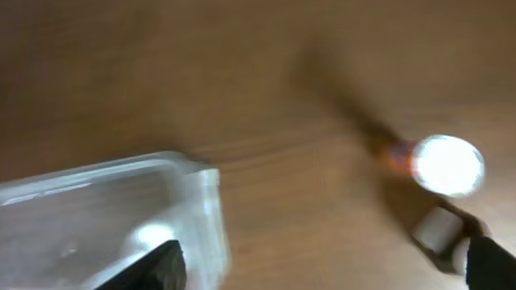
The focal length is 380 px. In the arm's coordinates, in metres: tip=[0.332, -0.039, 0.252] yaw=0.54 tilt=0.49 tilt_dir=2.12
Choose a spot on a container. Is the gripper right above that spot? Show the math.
Container: at (46, 233)
Where the gripper would land: (312, 177)
Error right in the picture ≈ -0.256 m
Error up in the picture ≈ -0.057 m
Picture right, in the arm's axes = (cos(yaw), sin(yaw)) = (cos(0.54), sin(0.54)) = (0.858, 0.514)
Picture up, in the arm's axes = (-sin(yaw), cos(yaw)) = (-0.514, 0.858)
Move = error right × picture right + error up × picture up = -0.256 × (0.858, 0.514) + (-0.057) × (-0.514, 0.858) = (-0.190, -0.180) m
Target = tip + move = (0.332, -0.039) + (-0.190, -0.180) = (0.142, -0.219) m
Length of the move = √((-0.190)² + (-0.180)²) = 0.262 m
Lined up (within 0.02 m)? 0.262 ≥ 0.02, so no
